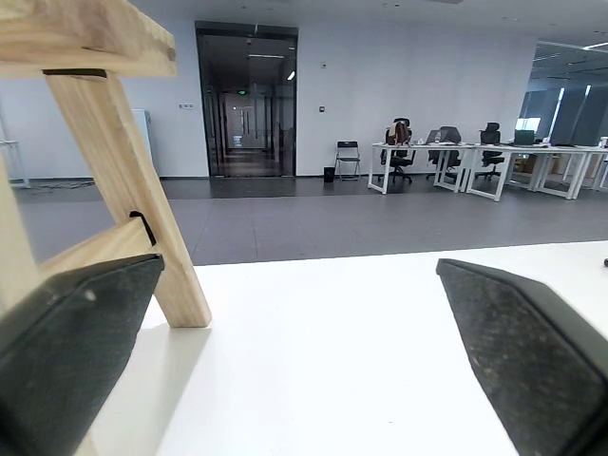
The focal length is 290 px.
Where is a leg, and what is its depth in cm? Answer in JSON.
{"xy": [91, 100], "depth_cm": 18.6}
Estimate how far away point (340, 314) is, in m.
0.304
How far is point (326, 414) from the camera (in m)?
0.195
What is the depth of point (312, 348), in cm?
25.6
